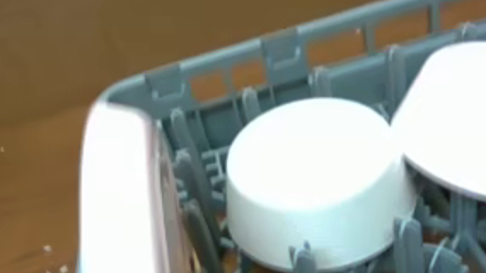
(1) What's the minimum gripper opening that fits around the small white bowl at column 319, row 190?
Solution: 4 inches
